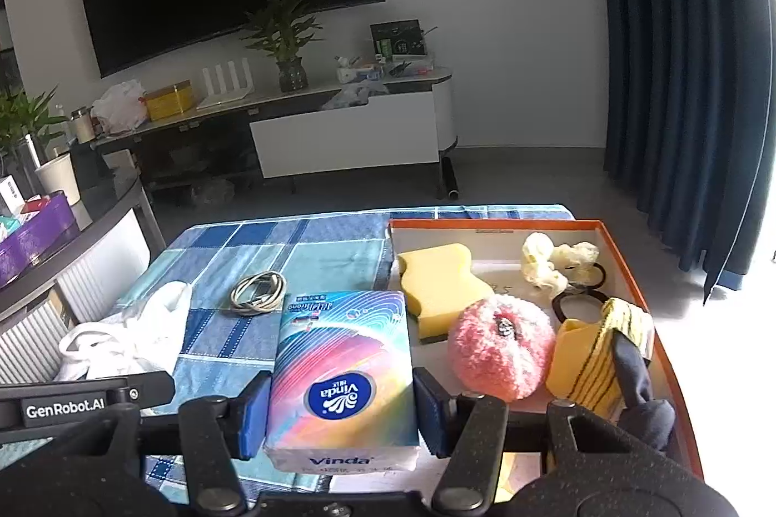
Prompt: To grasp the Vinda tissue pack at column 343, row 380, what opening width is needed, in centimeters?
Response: about 4.3 centimeters

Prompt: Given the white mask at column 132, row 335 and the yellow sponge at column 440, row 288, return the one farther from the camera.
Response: the yellow sponge

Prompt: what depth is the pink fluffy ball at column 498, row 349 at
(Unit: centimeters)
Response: about 23.9 centimeters

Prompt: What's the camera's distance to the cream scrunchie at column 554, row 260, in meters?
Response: about 0.341 meters

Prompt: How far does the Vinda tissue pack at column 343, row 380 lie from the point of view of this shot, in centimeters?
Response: about 12.3 centimeters

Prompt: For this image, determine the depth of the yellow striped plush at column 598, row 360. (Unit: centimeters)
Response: about 22.1 centimeters

